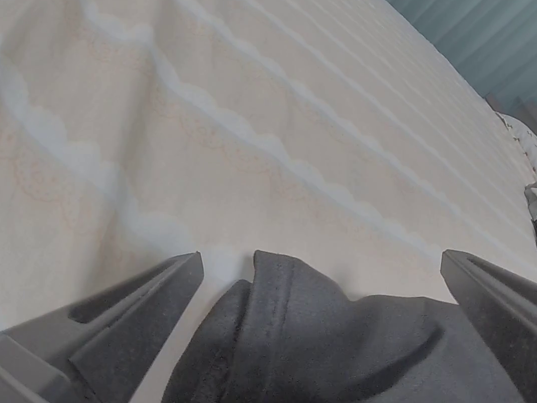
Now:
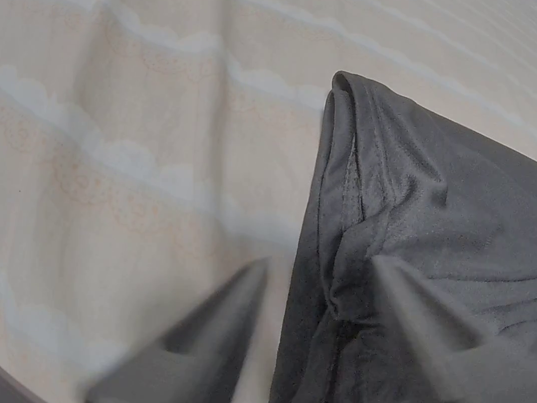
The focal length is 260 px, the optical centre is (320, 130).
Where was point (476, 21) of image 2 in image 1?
[429, 136]
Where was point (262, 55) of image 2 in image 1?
[170, 190]
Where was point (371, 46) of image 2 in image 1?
[313, 179]
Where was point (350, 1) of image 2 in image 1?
[302, 108]
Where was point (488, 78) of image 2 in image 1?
[432, 212]
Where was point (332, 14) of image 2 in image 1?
[276, 129]
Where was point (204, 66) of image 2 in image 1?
[87, 199]
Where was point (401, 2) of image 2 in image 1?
[358, 113]
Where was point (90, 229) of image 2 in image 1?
moved
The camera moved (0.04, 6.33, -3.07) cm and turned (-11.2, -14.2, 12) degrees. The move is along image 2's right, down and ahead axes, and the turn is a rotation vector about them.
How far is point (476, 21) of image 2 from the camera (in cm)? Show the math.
Match in image 1: (429, 136)
Lens distortion: too large to triangulate
Estimated depth ≈ 33.4 cm
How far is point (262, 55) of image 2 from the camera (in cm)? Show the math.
Match in image 1: (170, 190)
Lens distortion: too large to triangulate
Estimated depth ≈ 16.1 cm
